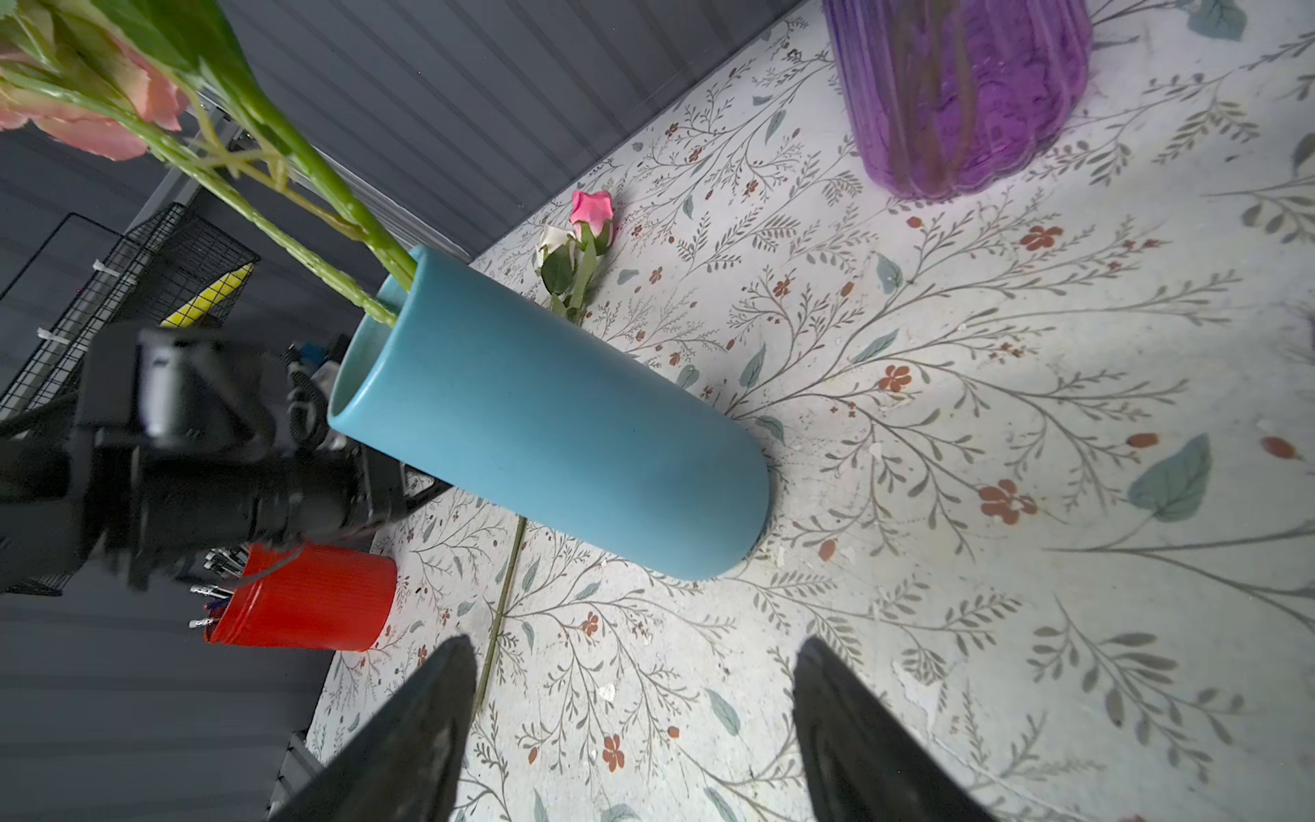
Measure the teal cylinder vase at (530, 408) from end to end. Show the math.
True size ~ 21.8 cm
Edge pixels: (359, 327), (765, 521)
Apparent size = sqrt((765 - 359)**2 + (521 - 327)**2) = 450 px
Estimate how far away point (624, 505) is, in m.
0.21
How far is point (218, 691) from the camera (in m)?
0.57
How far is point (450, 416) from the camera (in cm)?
15.6
